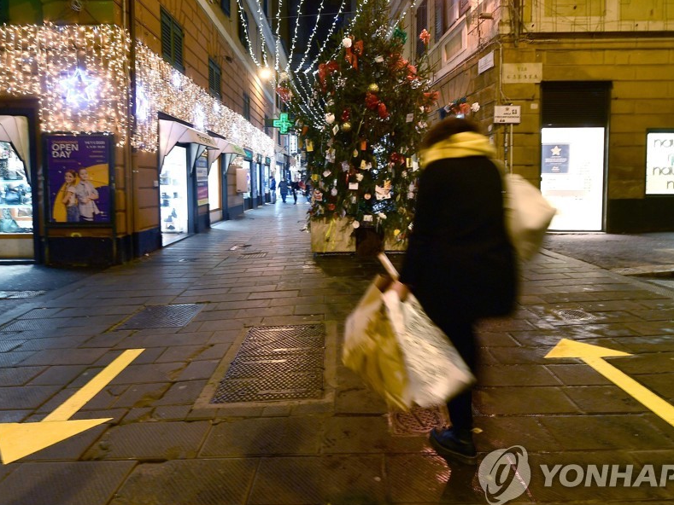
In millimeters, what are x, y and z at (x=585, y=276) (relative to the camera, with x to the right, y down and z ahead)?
(3542, 346, 7690)

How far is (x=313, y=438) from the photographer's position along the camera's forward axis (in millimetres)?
3203

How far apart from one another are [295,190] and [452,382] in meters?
31.7

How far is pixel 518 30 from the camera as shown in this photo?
12.4m

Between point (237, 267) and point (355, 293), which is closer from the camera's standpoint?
point (355, 293)

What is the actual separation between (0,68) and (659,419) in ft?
34.0

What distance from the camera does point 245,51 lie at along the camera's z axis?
893 inches

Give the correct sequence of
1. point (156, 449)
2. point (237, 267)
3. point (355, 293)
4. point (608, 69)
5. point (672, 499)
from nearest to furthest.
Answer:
point (672, 499)
point (156, 449)
point (355, 293)
point (237, 267)
point (608, 69)

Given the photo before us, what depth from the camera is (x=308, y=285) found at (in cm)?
748

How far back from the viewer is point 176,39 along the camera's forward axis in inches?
497

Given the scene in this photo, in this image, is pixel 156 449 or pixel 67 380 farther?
pixel 67 380

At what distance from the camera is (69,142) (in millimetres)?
9318

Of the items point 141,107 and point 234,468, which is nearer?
point 234,468

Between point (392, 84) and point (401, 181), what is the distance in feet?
5.37

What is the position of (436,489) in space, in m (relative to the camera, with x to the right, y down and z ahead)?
(0.49, 1.16, 2.68)

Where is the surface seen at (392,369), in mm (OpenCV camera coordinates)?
(266, 560, 2609)

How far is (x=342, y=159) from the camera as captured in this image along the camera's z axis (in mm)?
9187

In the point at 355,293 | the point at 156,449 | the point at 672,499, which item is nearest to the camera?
the point at 672,499

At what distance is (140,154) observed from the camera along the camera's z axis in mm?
10447

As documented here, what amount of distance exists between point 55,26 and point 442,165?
8893 mm

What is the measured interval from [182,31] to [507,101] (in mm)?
7964

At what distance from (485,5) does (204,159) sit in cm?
841

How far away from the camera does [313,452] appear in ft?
9.96
